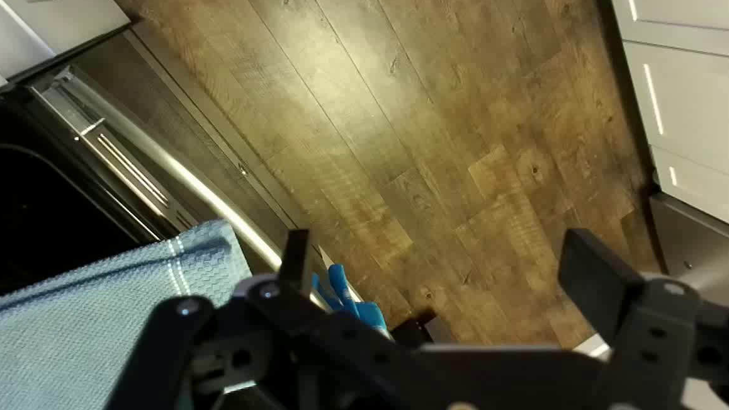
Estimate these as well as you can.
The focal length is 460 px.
(1) the depth at the spot at pixel 271,49?
Solution: 4.4 feet.
(2) Quick one: depth of the spot at pixel 378,256?
Solution: Close to 5.8 feet.
(3) So how far away from us is the spot at pixel 672,249 in this picture?
Solution: Looks like 6.8 feet.
